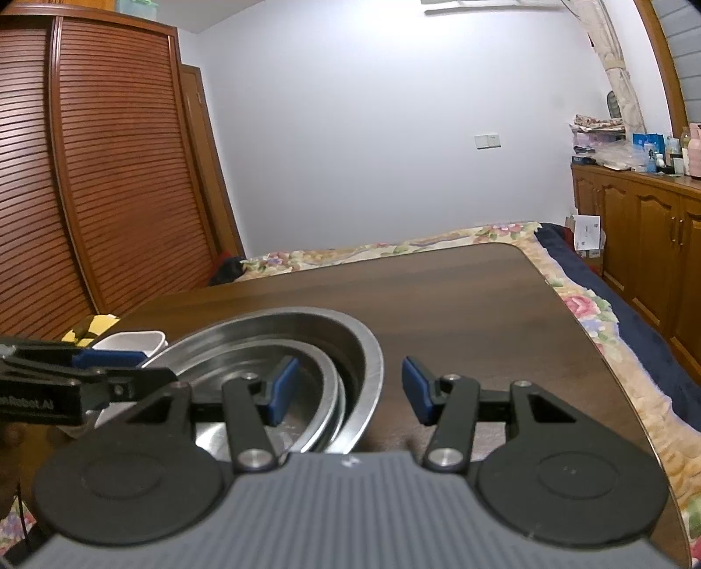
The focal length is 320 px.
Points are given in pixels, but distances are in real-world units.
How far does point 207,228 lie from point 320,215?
1032 millimetres

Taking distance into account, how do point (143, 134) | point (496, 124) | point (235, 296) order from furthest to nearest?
point (496, 124) → point (143, 134) → point (235, 296)

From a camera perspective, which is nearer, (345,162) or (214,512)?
(214,512)

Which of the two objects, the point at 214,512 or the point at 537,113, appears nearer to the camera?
the point at 214,512

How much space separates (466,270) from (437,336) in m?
0.139

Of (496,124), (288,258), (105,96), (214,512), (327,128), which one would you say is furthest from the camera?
(327,128)

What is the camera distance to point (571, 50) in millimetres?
1386

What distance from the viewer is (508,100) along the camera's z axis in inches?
66.86

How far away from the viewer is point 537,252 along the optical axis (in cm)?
104.6

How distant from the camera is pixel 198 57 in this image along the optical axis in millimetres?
1986

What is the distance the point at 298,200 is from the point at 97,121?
1624 mm

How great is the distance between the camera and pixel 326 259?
5.017ft

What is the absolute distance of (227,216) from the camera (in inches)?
93.37

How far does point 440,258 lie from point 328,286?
150 mm

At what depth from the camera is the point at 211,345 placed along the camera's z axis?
0.674 ft

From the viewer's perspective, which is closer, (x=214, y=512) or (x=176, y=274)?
(x=214, y=512)

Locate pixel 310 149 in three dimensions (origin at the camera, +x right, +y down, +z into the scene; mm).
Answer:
(-294, -983, 2148)

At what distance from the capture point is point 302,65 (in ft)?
6.278

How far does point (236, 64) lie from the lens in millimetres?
1989

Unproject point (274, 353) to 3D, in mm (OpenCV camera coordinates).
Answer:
(-48, 41, 196)

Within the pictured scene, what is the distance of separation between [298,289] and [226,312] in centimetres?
10.3

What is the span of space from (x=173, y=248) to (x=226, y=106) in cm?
159.2

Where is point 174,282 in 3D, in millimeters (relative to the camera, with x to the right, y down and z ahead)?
(-735, -23, 1207)
